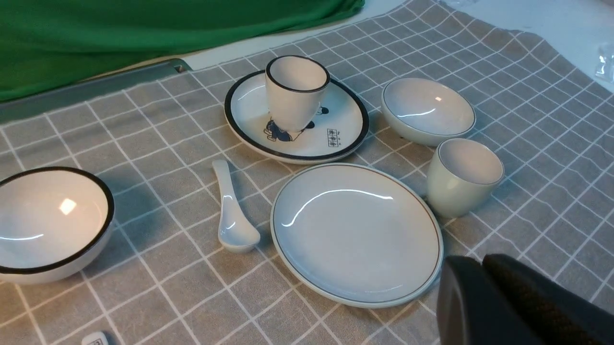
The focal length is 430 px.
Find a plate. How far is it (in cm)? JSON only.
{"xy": [357, 233], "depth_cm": 46.4}
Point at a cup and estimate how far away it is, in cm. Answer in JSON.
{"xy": [297, 82], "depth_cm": 53.4}
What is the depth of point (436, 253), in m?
0.449
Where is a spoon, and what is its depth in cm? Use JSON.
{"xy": [237, 233], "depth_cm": 43.4}
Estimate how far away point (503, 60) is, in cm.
79.8
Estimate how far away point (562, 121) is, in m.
0.689
